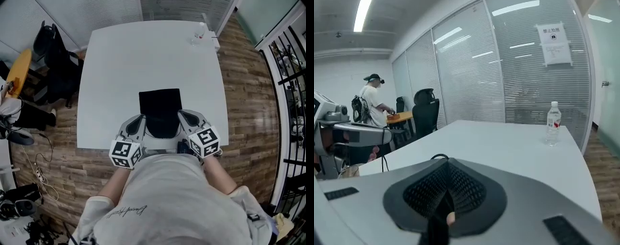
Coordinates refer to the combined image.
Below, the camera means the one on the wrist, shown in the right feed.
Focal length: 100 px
The estimated depth of point (502, 63) from the camera is 45 inches.
The estimated depth of point (533, 55) from the camera is 37 inches.
The estimated depth of point (401, 43) from the camera is 75 inches.
The estimated depth of point (449, 131) from the camera is 33 inches.
The estimated depth of point (368, 39) from the camera is 62 inches.
The estimated depth of point (471, 171) from the camera is 3 inches.
